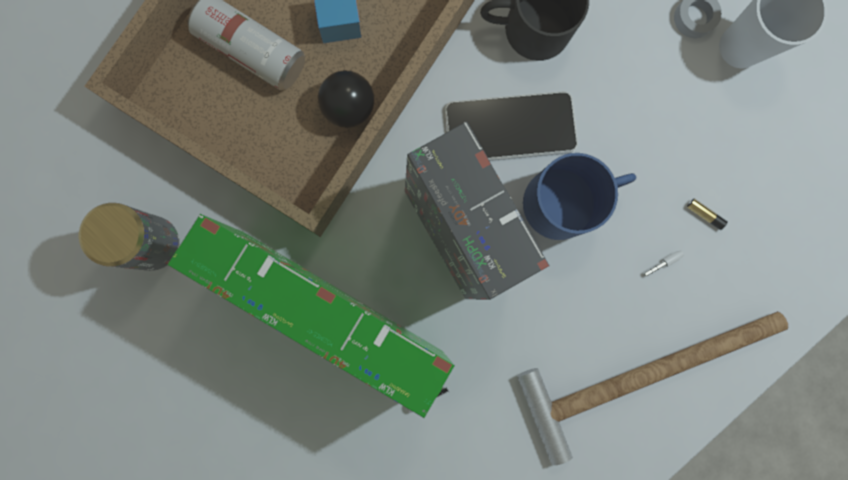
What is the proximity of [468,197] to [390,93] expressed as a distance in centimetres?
21.4

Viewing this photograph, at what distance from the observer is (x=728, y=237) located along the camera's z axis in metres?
0.84

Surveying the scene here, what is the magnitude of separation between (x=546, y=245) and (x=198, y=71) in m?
0.48

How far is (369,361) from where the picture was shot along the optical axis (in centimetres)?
63.4

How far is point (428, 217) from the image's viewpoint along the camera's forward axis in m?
0.72

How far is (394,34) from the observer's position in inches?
33.18

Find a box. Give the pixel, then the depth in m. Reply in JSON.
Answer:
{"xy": [470, 215], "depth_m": 0.607}

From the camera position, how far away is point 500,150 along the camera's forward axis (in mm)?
830

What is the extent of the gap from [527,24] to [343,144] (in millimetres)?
258

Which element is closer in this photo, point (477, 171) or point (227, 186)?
point (477, 171)

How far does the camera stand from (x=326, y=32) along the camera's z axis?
2.643 feet

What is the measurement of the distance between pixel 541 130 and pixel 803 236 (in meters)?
0.35

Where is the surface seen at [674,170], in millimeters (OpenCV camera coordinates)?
(312, -87, 845)

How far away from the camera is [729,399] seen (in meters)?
0.82

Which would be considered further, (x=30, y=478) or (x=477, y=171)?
(x=30, y=478)

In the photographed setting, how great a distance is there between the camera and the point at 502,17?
0.83 meters

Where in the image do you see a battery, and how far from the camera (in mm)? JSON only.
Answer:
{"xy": [707, 214], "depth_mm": 828}

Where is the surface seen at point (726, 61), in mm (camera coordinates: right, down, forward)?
(382, -226, 858)

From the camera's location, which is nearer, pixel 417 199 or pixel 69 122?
pixel 417 199
